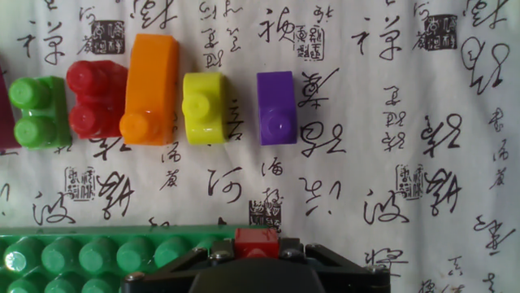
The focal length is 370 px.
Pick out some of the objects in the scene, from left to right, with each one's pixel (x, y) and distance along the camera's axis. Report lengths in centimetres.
purple toy block: [7, 140], 32.0 cm
green building block plate: [87, 260], 30.1 cm
orange toy block: [148, 118], 28.1 cm
yellow toy block: [204, 102], 27.8 cm
purple toy block: [275, 92], 30.5 cm

